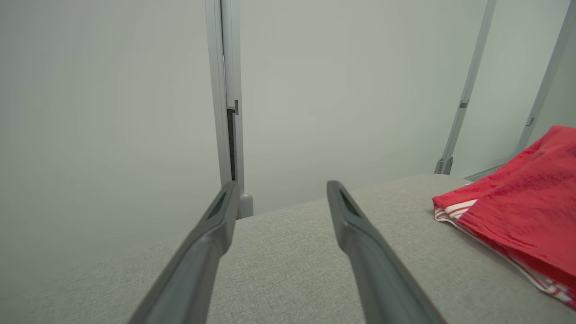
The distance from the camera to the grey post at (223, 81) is 21 in.
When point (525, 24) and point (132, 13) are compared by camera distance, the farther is point (525, 24).
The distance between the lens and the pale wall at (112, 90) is 17 in.
